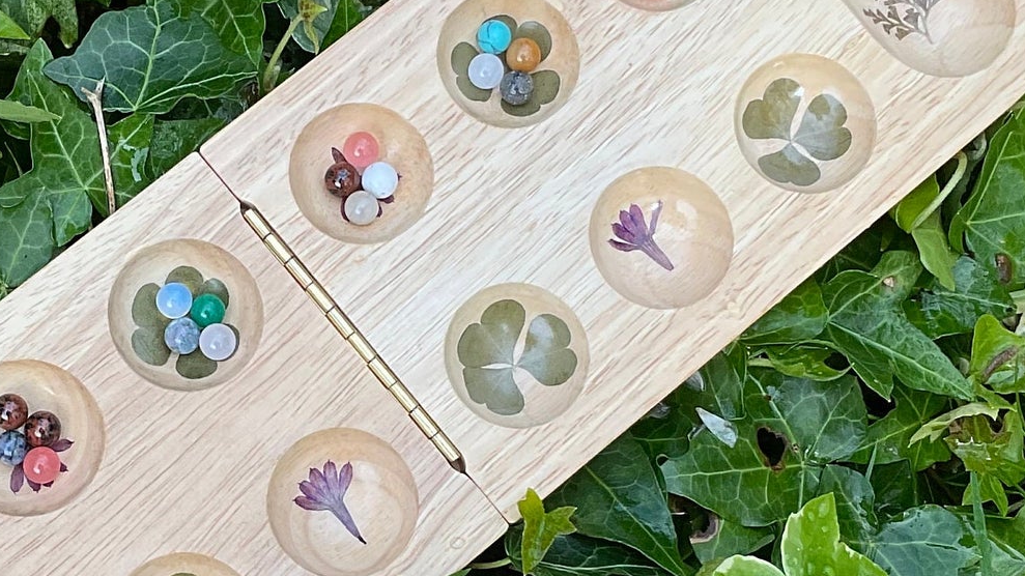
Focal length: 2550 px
Find the depth of the brass hinge at 353,337. Answer: 27.8 in
If I'm looking through this camera, how far away is the wooden mancala board at 315,367? Answer: 27.7 in
How far from the camera would you say the point at 129,510 is? Answer: 27.4 in
How far from the camera would you say the point at 600,85 is? Answer: 28.4 in
Is the point at 976,232 nearer than 15 in to the camera or not? Write 1 for yes and 0 for no. Answer: 0
Where along the depth axis is the point at 269,545, counting from the camera? Answer: 27.5 in
